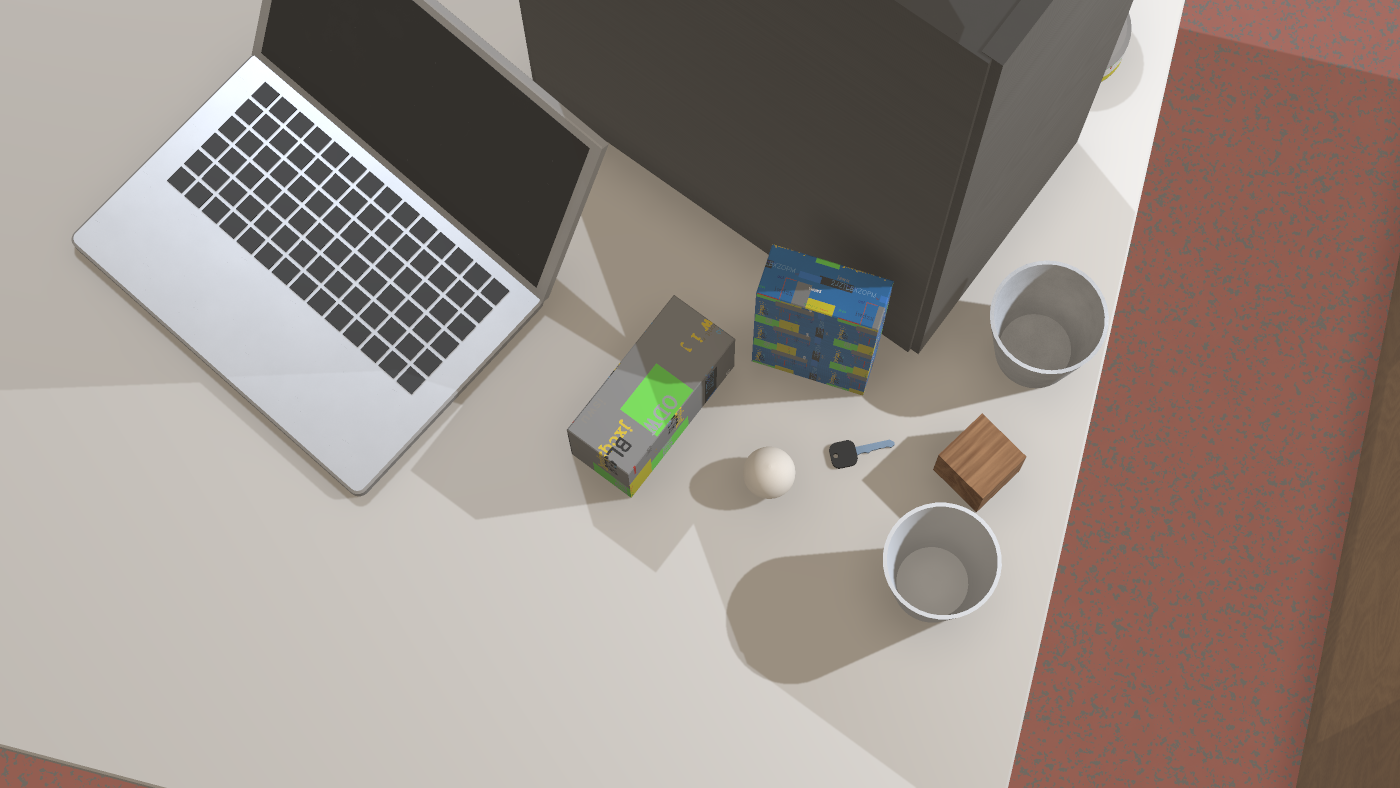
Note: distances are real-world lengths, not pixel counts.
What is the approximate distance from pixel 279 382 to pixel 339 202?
15.1cm

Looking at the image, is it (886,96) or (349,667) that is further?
(349,667)

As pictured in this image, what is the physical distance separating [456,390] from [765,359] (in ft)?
0.781

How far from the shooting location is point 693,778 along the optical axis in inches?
72.48

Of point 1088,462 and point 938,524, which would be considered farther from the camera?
point 1088,462

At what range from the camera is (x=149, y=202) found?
6.394 feet

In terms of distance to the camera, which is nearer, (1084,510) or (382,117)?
(382,117)

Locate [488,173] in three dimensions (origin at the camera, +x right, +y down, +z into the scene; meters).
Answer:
(-0.159, -0.166, 1.875)

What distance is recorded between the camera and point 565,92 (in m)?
1.935

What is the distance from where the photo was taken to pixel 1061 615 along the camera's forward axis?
8.192 ft

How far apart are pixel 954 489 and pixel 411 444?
416 mm

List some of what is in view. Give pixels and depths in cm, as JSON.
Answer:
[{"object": "ball", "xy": [769, 472], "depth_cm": 186.2}, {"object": "box", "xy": [819, 319], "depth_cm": 176.9}]

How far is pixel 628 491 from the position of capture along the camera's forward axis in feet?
6.171

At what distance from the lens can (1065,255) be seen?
6.392 feet

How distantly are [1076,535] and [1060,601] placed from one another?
70 mm

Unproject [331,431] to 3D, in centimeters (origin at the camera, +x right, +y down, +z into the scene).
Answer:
(-28.1, 2.9, 190.0)

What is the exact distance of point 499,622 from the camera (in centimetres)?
187.2

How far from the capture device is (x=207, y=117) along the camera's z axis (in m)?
1.968
